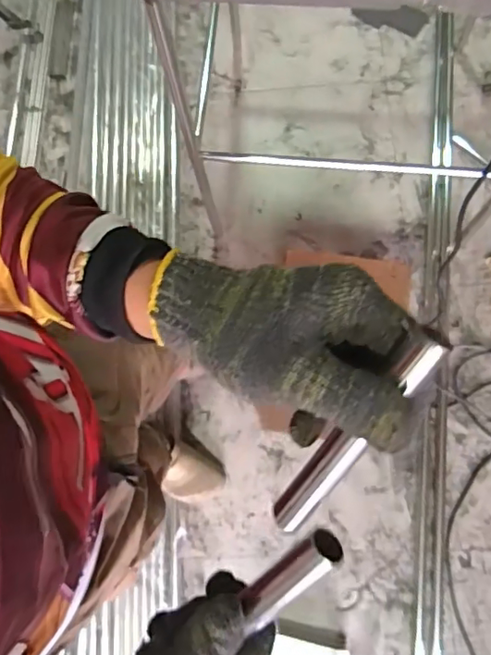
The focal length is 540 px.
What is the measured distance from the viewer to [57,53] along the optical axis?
147.8cm

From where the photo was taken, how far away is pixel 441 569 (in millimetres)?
1232

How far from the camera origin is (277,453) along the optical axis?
4.239 ft

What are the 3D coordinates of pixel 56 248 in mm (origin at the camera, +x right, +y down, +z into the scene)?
(-103, -45, 298)

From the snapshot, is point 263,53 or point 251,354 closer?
point 251,354

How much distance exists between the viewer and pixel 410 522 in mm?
1251

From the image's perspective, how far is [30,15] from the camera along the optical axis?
1514 mm

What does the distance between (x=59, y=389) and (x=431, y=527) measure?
1.035 m

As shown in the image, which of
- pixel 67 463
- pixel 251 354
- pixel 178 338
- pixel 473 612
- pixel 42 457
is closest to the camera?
pixel 251 354

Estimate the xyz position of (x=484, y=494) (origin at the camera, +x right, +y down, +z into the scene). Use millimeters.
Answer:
(529, 360, 1244)

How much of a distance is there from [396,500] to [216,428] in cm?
43.4

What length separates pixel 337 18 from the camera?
145.3 cm

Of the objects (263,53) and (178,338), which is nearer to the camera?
(178,338)

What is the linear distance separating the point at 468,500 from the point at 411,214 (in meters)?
0.682

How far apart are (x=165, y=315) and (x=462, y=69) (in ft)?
4.778

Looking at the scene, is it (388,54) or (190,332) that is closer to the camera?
(190,332)

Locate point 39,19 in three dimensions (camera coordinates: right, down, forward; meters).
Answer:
(-0.601, -0.902, 1.508)

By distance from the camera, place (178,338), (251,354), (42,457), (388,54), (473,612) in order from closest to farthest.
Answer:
1. (251,354)
2. (178,338)
3. (42,457)
4. (473,612)
5. (388,54)

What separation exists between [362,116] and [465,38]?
354 mm

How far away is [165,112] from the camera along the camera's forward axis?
55.88 inches

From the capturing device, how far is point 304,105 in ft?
4.684

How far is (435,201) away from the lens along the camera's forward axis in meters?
1.350

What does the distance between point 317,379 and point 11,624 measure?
0.247m
